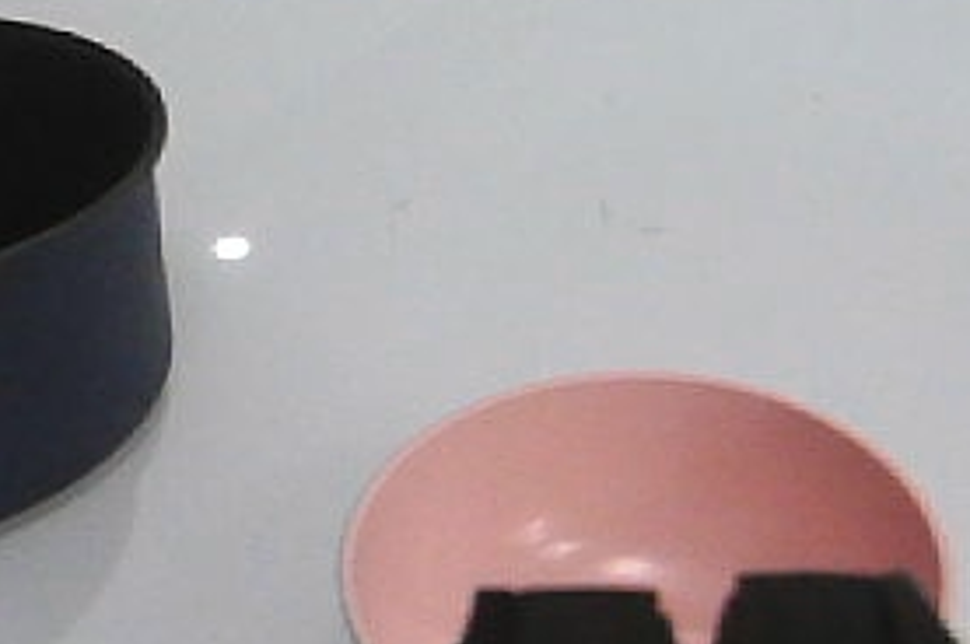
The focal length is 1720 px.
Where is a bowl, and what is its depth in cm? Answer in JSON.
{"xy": [670, 484], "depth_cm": 44.2}
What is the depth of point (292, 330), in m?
0.550
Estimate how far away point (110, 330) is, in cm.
46.7
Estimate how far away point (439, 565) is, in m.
0.398
